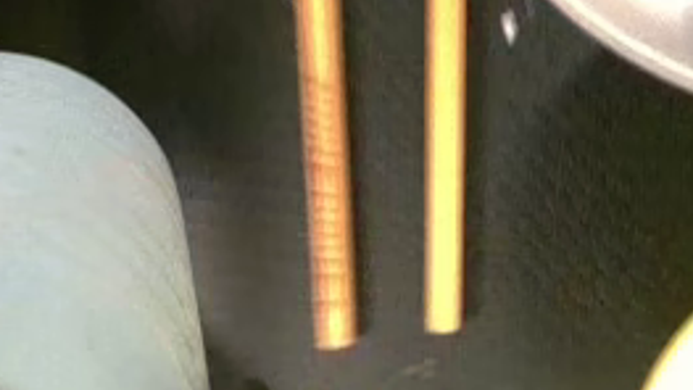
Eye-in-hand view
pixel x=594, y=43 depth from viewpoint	208 mm.
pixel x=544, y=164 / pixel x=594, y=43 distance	31 mm.
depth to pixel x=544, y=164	219 mm.
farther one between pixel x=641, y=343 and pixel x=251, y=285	Pixel x=251, y=285.
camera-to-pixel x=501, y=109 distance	220 mm.
